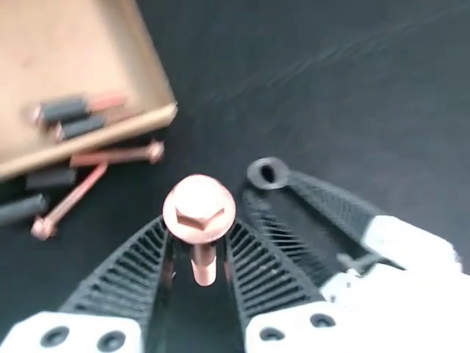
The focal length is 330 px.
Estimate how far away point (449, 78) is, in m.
0.341
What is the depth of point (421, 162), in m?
0.329
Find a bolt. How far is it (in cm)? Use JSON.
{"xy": [199, 209], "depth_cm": 10.1}
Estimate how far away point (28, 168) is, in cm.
26.1
